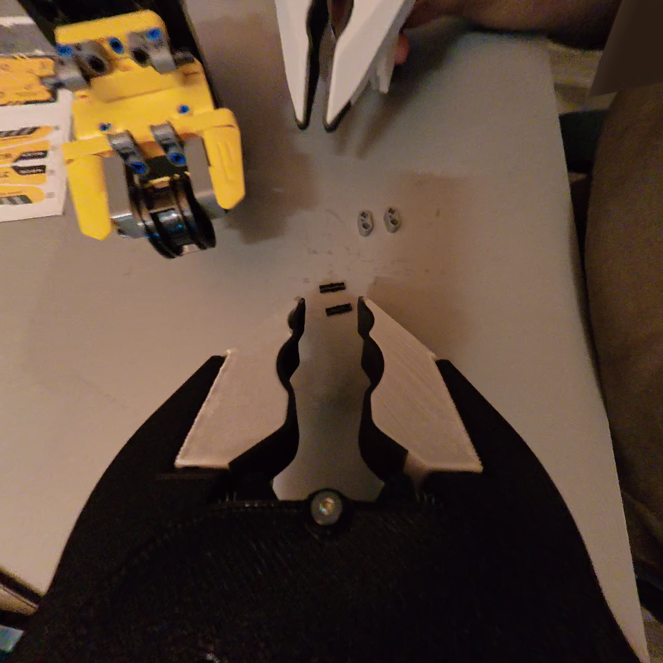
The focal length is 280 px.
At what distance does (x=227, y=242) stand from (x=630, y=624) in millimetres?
303

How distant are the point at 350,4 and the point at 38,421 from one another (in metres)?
0.25

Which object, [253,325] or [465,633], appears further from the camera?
[253,325]

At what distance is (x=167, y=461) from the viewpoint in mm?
64

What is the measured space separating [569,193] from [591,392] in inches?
5.82

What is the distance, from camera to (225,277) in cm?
17.7

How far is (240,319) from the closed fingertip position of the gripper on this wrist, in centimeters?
5.9

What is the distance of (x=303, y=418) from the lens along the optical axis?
0.16 m

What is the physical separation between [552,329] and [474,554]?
18.3cm

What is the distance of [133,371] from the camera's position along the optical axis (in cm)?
15.9

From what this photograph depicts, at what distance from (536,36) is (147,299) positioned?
1.301 feet

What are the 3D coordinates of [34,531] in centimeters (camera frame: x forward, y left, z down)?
(13.6, 14.6, 9.8)

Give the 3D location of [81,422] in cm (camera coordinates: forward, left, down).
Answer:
(15.1, 13.5, 4.9)

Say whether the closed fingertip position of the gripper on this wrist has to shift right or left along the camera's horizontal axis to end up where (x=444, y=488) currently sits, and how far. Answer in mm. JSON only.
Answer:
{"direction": "right", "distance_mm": 24}

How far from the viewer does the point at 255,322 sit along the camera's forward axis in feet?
0.56

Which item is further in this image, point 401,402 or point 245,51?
point 245,51

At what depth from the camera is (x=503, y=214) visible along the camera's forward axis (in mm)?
201

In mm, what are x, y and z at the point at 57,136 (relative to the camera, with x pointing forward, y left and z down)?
(197, 195, -138)

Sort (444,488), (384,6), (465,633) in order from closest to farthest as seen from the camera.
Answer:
(465,633) < (444,488) < (384,6)

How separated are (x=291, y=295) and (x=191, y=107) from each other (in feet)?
0.33

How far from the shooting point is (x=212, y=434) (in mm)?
69

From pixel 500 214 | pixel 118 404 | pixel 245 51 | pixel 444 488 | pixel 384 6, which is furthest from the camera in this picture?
pixel 245 51

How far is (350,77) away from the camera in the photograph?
12.5 cm

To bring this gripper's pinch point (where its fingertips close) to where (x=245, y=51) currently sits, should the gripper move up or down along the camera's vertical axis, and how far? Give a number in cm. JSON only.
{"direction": "up", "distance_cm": 21.5}

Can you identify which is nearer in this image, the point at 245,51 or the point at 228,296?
the point at 228,296

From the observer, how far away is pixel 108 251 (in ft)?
0.58

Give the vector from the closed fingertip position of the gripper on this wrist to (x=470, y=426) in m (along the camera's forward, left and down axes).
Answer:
(-0.081, -0.036, 0.039)
